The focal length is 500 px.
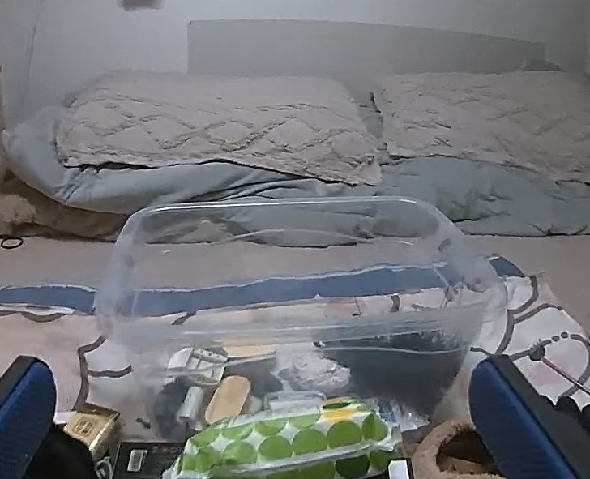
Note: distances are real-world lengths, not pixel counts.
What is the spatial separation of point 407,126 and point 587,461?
1.079 meters

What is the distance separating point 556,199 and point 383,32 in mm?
678

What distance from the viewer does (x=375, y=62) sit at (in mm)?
1367

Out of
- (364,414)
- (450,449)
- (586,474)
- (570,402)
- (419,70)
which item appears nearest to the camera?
(586,474)

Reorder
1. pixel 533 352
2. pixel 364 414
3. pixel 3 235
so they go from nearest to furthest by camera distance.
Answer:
1. pixel 364 414
2. pixel 533 352
3. pixel 3 235

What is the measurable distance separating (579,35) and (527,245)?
3.271 ft

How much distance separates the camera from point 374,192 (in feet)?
3.290

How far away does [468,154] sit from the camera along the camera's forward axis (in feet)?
3.518

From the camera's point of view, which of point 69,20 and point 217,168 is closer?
point 217,168

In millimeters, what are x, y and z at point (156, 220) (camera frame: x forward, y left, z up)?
(583, 166, 22)

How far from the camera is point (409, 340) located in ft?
1.417

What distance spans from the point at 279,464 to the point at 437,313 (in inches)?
7.23

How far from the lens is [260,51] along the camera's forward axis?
4.280ft

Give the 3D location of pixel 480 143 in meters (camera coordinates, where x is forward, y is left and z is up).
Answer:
(1.081, -0.432, 0.218)

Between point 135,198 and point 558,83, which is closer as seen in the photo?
point 135,198

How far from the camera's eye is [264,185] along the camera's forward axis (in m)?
0.978

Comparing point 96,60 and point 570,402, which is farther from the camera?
point 96,60

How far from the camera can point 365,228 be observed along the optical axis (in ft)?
2.104

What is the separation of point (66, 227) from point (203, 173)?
0.306 m

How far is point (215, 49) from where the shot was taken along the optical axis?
4.202 ft

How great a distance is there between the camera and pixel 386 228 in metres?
0.644

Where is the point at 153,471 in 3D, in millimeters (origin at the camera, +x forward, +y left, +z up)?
(422, 130, -221)

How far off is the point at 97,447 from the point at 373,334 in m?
0.303
